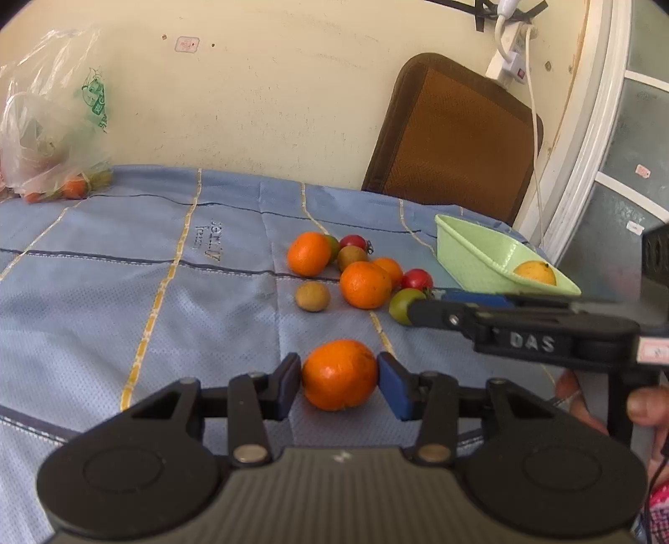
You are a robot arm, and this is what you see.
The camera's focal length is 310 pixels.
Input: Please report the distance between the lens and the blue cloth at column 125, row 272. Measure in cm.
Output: 19.1 cm
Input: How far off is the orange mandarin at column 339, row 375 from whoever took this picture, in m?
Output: 0.131 m
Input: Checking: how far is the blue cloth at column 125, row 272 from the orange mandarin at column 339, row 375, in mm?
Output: 177 mm
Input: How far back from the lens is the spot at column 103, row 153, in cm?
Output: 32.3 cm
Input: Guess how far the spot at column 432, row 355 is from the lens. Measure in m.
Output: 0.217 m
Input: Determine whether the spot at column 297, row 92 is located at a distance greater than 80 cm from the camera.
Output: no
